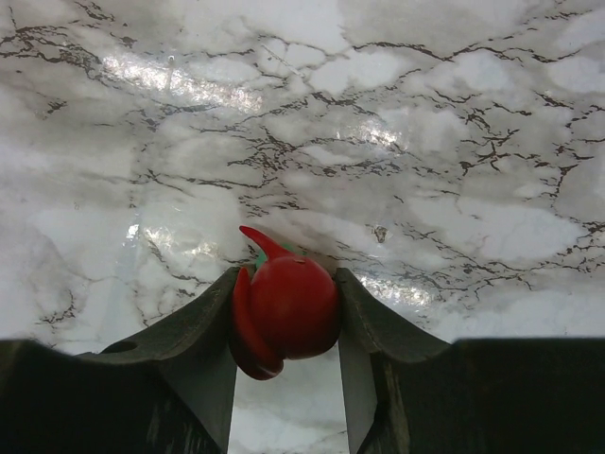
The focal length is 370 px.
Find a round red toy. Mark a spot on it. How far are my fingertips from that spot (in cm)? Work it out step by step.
Where the fingertips would meet: at (289, 278), depth ≈ 14.9 cm
Round red toy: at (286, 311), depth ≈ 10.9 cm
Ahead = object depth − fingertip depth = 10.9 − 14.9 = -4.0 cm
Right of the fingertips ≈ 0.1 cm
Down from the fingertips ≈ 0.5 cm
Total distance = √(ahead² + right² + down²) = √((-4.0)² + 0.1² + 0.5²) = 4.0 cm
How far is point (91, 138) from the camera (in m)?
0.139
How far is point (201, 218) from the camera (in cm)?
14.8
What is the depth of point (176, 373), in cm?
6.7
